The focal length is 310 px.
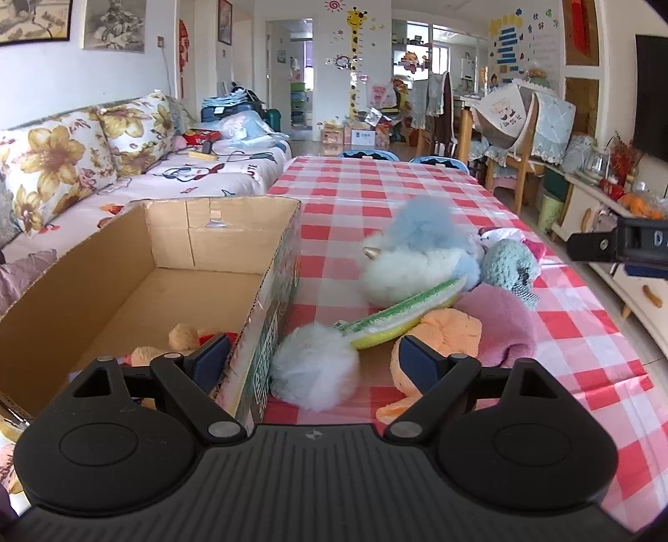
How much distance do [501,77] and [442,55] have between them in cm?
243.8

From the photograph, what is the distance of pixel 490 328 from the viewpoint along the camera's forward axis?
21.8 cm

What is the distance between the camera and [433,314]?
211 mm

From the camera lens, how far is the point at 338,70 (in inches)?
140.41

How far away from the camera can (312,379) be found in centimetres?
19.8

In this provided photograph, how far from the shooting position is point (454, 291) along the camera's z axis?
241mm

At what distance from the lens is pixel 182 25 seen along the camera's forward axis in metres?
1.955

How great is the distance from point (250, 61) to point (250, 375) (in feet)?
14.183

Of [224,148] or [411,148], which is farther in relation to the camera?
[411,148]

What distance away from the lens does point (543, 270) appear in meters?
0.391

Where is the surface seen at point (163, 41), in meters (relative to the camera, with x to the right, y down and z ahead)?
(-1.052, -1.531, 1.516)

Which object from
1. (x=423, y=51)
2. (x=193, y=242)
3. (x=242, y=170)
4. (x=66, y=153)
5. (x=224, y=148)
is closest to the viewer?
(x=193, y=242)

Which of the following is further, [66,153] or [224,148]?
[224,148]

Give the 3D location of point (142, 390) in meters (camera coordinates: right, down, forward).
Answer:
(-0.056, 0.040, 0.081)

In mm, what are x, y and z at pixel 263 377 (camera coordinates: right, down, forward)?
(-35, 74, 191)

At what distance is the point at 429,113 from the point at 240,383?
2.422m

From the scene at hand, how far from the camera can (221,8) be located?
2.200m

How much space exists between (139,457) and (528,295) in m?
0.365

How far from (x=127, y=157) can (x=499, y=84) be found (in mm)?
3234

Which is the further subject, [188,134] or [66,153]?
[188,134]

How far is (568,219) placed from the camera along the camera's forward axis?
1.287 metres

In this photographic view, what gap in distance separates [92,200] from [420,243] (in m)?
1.067

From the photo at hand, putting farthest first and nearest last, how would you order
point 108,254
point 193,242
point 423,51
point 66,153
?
1. point 423,51
2. point 66,153
3. point 193,242
4. point 108,254
